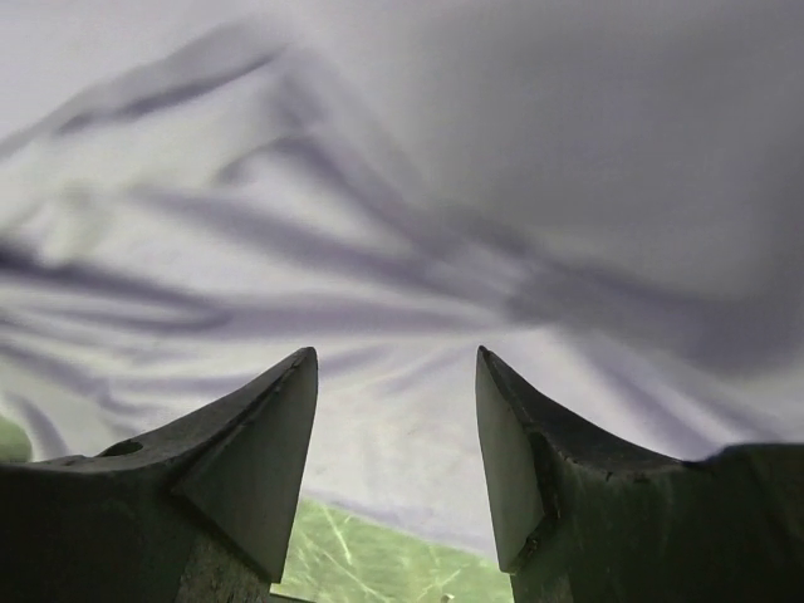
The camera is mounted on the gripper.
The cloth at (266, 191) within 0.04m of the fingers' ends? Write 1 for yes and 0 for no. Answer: 0
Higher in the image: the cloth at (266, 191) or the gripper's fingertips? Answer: the cloth at (266, 191)
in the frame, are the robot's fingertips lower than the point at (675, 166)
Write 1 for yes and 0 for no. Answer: 1
